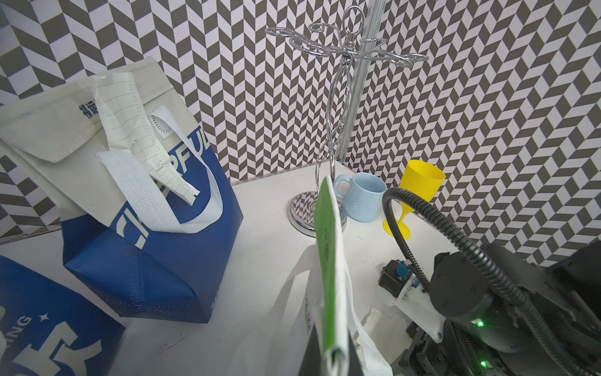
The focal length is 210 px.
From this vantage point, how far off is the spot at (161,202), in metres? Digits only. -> 0.207
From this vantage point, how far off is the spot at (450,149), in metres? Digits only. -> 0.563
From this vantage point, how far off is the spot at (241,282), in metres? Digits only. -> 0.359
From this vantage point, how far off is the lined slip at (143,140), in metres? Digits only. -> 0.216
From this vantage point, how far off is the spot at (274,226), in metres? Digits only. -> 0.479
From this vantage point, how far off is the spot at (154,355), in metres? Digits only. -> 0.264
